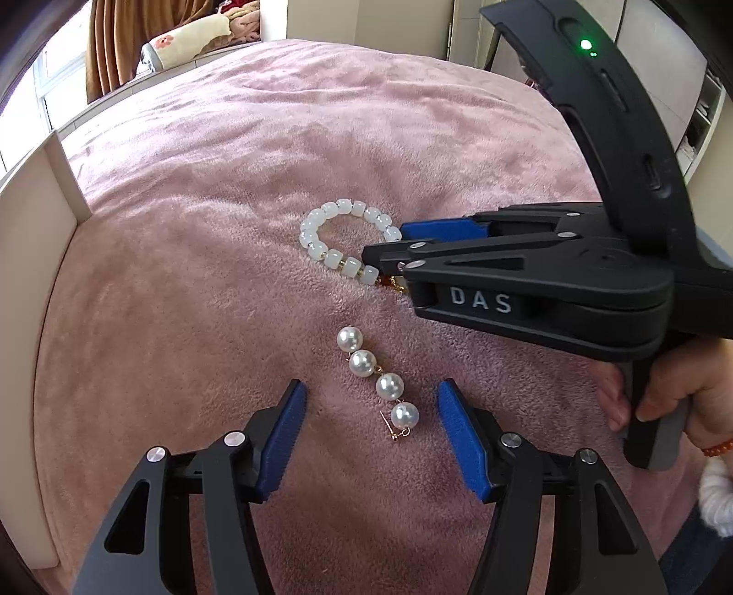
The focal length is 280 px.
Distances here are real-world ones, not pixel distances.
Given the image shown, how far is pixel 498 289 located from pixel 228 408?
0.338 feet

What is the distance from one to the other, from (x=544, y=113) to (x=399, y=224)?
741mm

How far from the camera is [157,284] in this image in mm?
119

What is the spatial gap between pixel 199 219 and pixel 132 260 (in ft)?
0.17

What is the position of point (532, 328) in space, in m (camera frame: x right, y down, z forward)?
(0.040, 0.003, 0.061)

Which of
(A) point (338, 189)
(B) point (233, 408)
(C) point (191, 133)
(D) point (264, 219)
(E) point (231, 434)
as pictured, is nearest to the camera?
(E) point (231, 434)

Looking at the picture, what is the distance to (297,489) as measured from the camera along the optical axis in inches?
3.35

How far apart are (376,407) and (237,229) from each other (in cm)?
12.2

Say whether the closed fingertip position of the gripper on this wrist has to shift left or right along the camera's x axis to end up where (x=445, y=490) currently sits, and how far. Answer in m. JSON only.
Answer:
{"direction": "right", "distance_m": 0.029}

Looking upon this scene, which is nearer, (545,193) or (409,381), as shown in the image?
(409,381)

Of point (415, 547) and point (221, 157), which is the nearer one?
point (415, 547)

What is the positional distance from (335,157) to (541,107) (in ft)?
2.66

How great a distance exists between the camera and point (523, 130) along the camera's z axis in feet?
0.68

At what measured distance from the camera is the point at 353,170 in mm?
180

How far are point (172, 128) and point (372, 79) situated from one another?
245mm

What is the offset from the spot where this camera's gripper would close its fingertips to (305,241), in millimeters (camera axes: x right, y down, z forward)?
(-34, -75, 15)

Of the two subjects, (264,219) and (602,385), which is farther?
(264,219)

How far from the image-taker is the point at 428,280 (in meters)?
0.09

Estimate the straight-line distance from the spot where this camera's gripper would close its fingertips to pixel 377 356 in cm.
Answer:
2.2

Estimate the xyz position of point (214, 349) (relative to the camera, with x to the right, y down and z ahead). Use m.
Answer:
(-0.067, 0.015, 0.108)

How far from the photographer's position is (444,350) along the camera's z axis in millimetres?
122

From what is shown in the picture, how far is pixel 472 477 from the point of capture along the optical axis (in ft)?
0.22

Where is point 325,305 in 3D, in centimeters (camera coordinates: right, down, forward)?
(-2.0, -0.5, 12.7)

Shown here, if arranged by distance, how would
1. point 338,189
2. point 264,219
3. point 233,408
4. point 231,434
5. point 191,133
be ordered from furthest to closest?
point 191,133, point 338,189, point 264,219, point 233,408, point 231,434

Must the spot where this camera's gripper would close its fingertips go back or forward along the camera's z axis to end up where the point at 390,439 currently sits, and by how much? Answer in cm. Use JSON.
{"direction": "back", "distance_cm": 3.1}

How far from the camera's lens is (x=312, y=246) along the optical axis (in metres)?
0.14

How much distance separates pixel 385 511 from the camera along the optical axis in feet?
0.28
